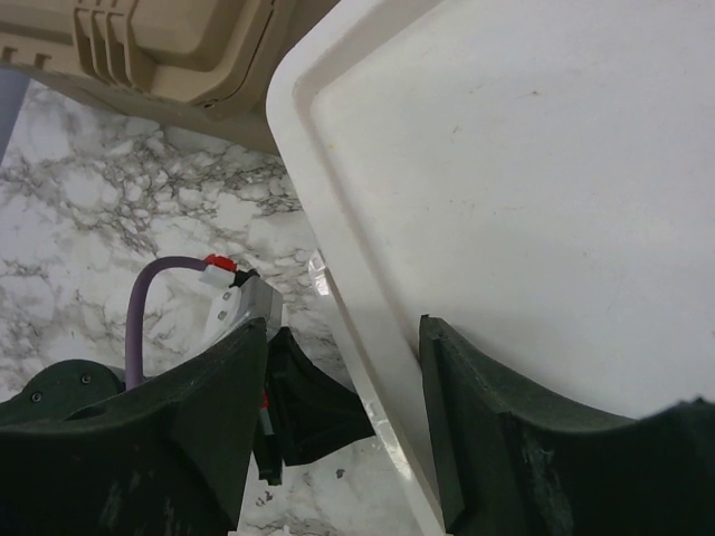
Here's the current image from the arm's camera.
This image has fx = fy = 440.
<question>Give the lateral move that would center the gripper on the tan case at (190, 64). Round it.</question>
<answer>10 cm to the left or so.</answer>
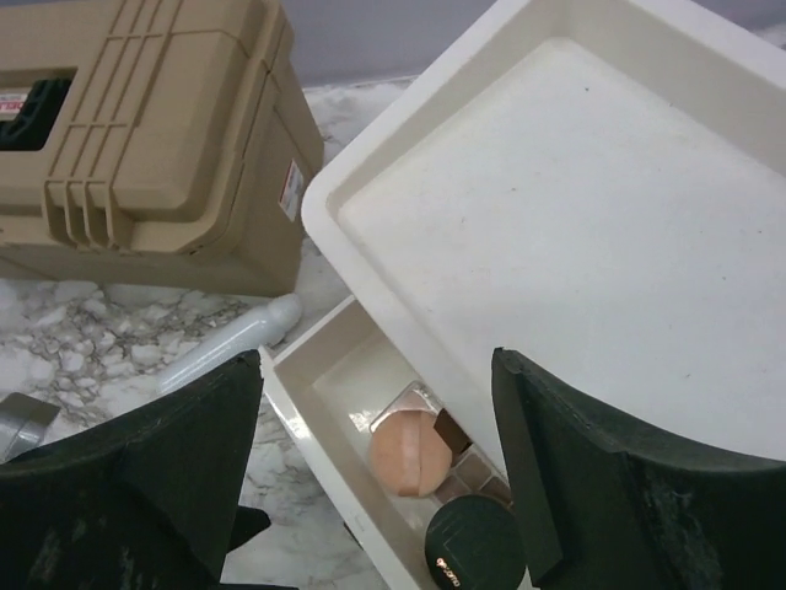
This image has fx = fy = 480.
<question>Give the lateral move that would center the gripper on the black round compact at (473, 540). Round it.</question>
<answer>5 cm to the right or so.</answer>
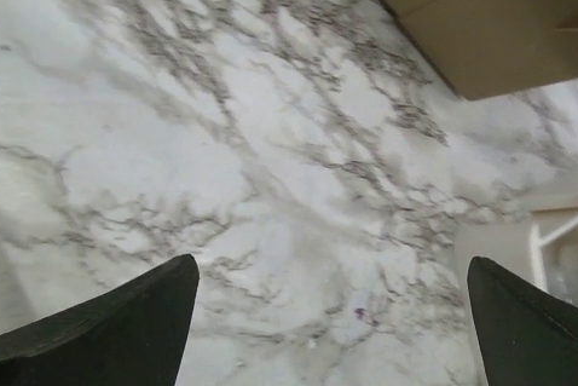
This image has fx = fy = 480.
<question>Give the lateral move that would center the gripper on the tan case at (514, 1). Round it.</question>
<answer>12 cm to the right or so.</answer>
